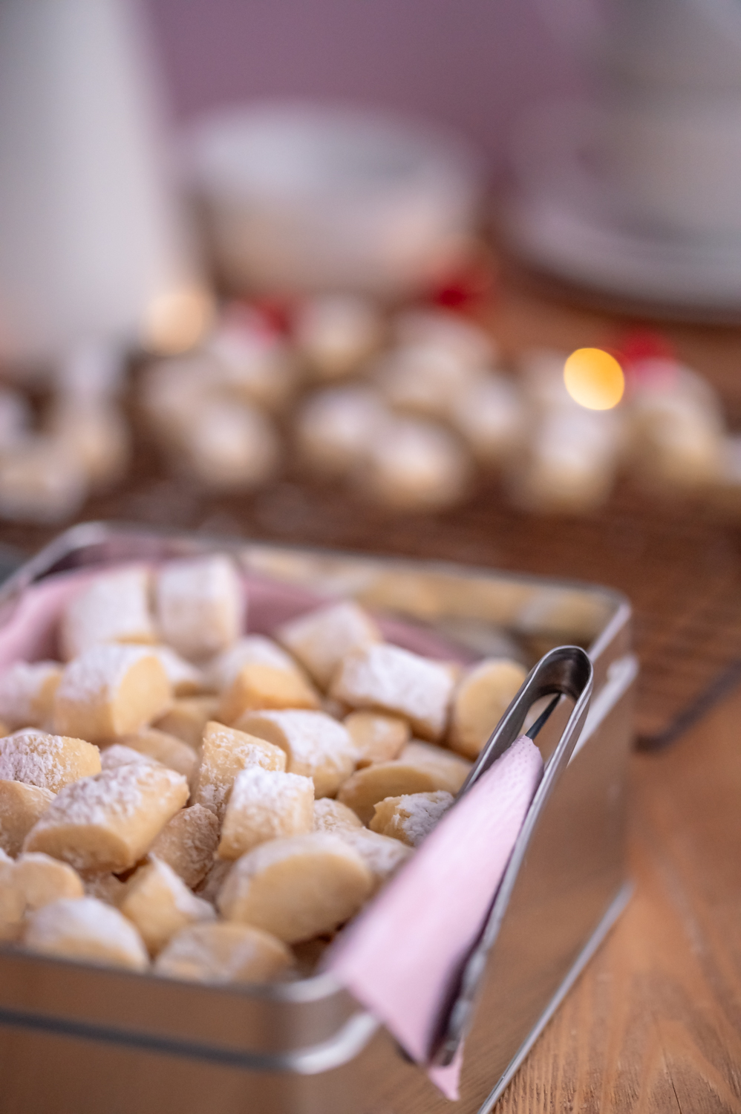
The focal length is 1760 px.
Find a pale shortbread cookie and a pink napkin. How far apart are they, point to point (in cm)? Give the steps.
Pale shortbread cookie: pixel (109, 817), depth ≈ 35.4 cm
Pink napkin: pixel (439, 909), depth ≈ 33.3 cm
Gap in the image plane ≈ 6.7 cm
Depth gap = 35.4 - 33.3 = 2.1 cm
Total distance = √(gap in the image plane² + depth gap²) = √(6.7² + 2.1²) = 7.0 cm
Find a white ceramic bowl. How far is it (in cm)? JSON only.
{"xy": [330, 198], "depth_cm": 82.1}
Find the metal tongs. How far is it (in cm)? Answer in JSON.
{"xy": [509, 730], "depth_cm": 38.2}
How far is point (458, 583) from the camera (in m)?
0.457
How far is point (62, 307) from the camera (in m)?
0.750
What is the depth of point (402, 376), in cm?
69.3
